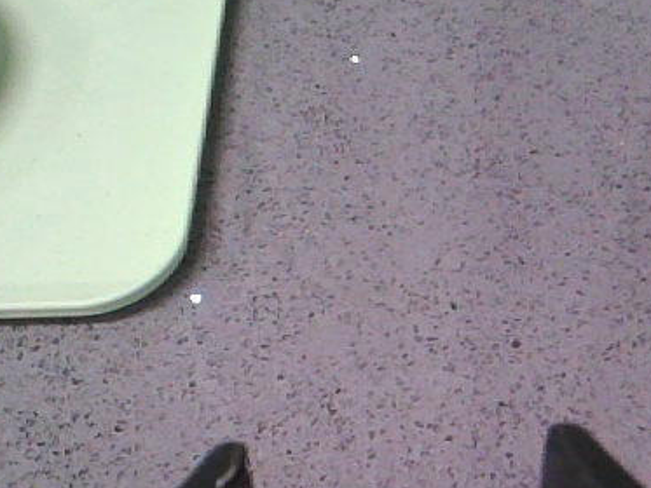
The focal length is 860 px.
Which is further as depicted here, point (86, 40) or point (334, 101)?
point (86, 40)

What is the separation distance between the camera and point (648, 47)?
0.387 metres

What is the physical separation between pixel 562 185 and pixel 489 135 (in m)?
0.040

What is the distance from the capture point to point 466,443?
10.86 inches

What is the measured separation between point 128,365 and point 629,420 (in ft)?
0.565

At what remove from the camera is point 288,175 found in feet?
1.171

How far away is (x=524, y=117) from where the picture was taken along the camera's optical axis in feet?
1.202

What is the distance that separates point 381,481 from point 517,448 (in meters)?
0.045

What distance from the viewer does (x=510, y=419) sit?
0.280m

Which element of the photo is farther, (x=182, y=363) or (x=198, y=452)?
(x=182, y=363)

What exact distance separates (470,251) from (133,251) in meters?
0.129

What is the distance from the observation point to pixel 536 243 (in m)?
0.324

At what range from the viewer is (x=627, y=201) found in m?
0.332

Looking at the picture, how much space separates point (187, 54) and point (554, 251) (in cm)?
19.5

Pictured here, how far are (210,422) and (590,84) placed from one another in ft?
0.722

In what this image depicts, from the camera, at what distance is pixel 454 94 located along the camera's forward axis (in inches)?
14.90

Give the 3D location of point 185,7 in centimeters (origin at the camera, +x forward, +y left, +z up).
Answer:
(43.0, 6.7, 11.5)

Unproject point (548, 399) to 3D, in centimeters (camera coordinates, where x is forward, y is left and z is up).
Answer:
(28.3, -7.5, -5.2)

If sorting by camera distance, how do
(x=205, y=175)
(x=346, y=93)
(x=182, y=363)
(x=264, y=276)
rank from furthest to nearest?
(x=346, y=93) > (x=205, y=175) > (x=264, y=276) > (x=182, y=363)

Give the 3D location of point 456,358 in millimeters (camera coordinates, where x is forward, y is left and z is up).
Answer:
(296, -46, -40)

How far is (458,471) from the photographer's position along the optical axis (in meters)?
0.270

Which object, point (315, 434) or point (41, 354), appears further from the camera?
point (41, 354)

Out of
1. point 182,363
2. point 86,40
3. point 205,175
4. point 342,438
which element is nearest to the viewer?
point 342,438
